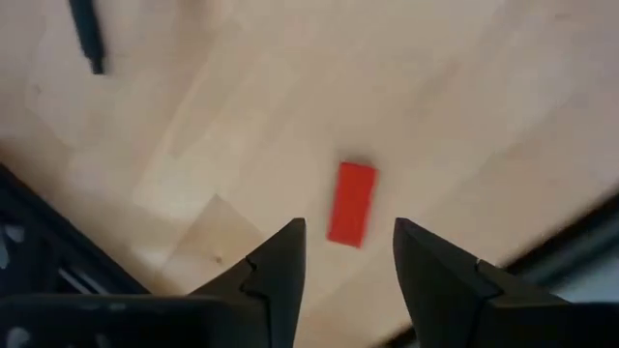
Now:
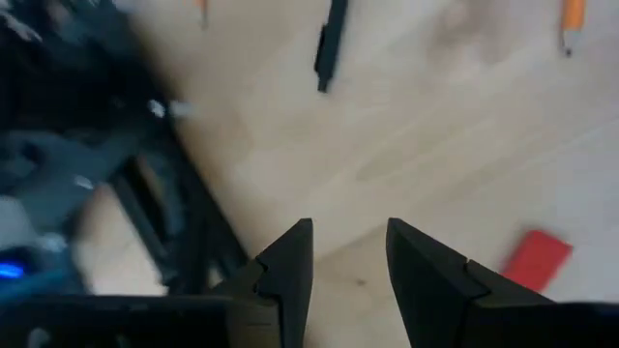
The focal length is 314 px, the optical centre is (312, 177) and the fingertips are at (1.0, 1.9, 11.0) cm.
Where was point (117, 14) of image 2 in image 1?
out of view
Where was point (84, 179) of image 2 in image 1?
out of view
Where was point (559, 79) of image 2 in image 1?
out of view
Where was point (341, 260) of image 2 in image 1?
[196, 238]
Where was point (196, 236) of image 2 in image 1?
[35, 251]
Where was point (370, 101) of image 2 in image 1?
[151, 70]
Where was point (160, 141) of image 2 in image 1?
out of view
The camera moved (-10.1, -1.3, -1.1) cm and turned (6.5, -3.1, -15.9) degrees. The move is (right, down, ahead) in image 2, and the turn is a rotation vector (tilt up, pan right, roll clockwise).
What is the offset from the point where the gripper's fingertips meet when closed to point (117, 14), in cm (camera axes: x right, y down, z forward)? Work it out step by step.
In image 1: out of view, so can't triangulate
Depth ≈ 24.6 cm
Right of the camera ≈ -15.5 cm
Down from the camera ≈ -13.0 cm
From the fingertips = (right, down, depth) - fingertips = (-15.5, -13.0, 24.6) - (1.0, 1.9, 11.0) = (-16.5, -14.9, 13.6) cm
Between the fingers? no
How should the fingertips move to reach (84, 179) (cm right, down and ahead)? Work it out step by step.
In image 1: out of view, so can't triangulate
Depth ≈ 26.4 cm
Right of the camera ≈ -19.4 cm
Down from the camera ≈ 0.2 cm
From the fingertips = (right, down, depth) - fingertips = (-19.4, 0.2, 26.4) - (1.0, 1.9, 11.0) = (-20.4, -1.7, 15.4) cm
Between the fingers? no
